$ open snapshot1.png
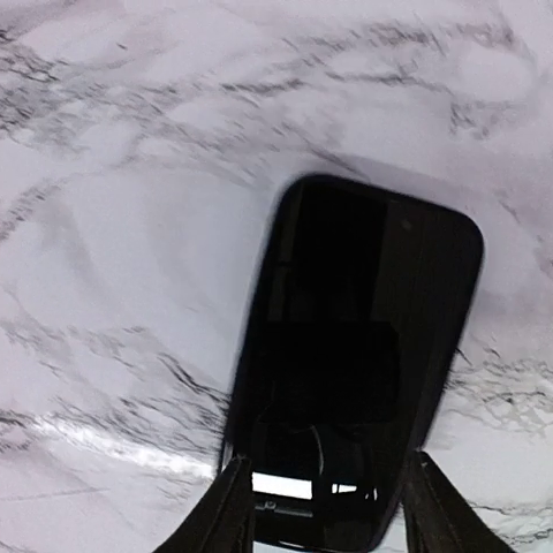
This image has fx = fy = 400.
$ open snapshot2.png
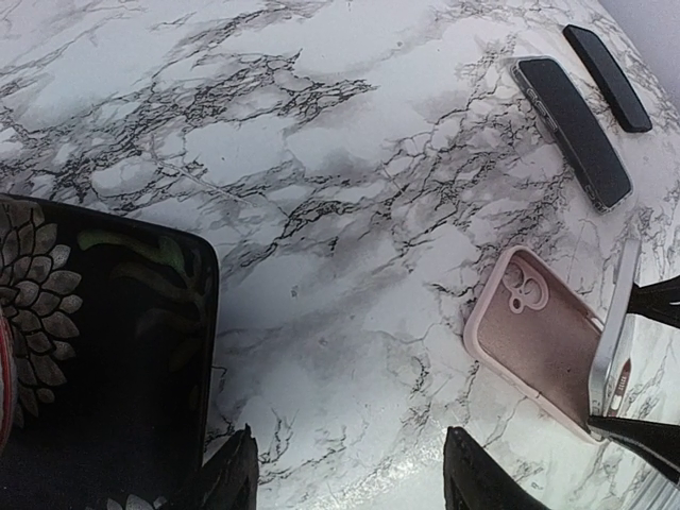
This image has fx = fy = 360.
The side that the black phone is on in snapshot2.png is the right.
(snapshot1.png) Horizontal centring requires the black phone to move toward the left.
